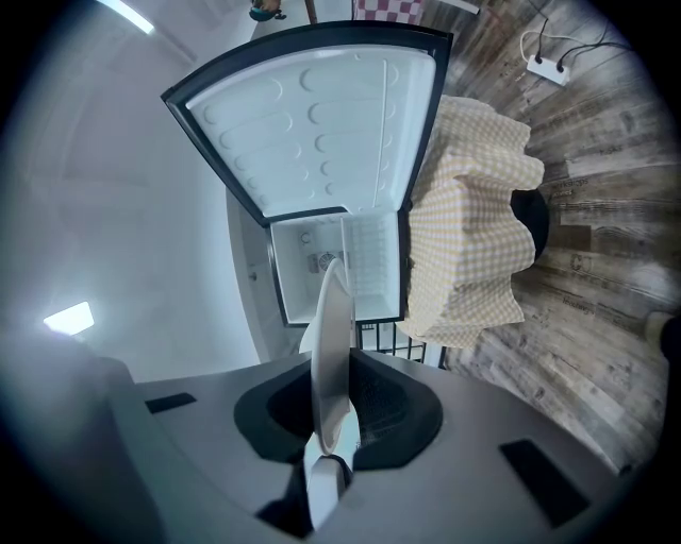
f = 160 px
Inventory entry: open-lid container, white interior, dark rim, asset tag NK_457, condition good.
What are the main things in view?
Open lidded container, checked cloth, power strip, cables, wood-look floor, gripper

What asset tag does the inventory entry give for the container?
The asset tag given for the container is NK_457.

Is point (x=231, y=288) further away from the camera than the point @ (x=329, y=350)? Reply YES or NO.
YES

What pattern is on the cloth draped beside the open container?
Checked

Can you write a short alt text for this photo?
A gripper's wide-angle view of an open white container with a dark rim, next to a yellow and white checked cloth.

